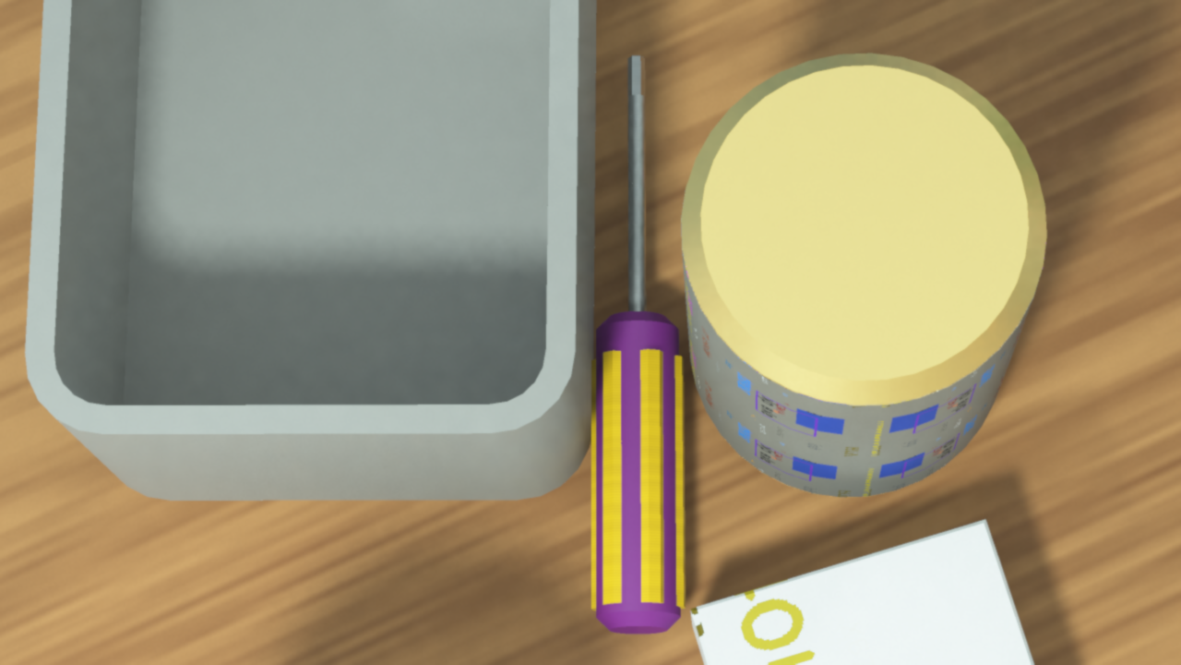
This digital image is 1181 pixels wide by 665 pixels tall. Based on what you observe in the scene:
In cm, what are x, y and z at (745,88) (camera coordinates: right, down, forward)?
(3.8, -5.9, 73.9)

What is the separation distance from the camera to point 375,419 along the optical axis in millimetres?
645

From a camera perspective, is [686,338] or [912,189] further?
[686,338]

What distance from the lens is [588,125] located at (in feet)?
2.309

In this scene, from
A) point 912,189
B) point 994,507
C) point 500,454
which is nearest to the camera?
point 912,189

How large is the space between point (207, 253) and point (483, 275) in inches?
2.63

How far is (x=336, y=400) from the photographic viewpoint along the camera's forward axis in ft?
2.370

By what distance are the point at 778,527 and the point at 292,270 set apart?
13.1 centimetres

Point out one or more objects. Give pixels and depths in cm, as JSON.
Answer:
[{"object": "can", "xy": [858, 271], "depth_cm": 61.3}]

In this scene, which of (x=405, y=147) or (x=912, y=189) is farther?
(x=405, y=147)

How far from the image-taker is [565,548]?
714 mm

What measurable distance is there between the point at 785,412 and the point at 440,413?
0.073 metres

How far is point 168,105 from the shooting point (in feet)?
2.434

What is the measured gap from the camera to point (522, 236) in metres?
0.730

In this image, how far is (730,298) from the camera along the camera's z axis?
61.3cm

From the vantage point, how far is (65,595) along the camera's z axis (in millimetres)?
718

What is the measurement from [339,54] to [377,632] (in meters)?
0.141

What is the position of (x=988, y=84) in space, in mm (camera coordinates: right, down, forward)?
(96, -60, 736)
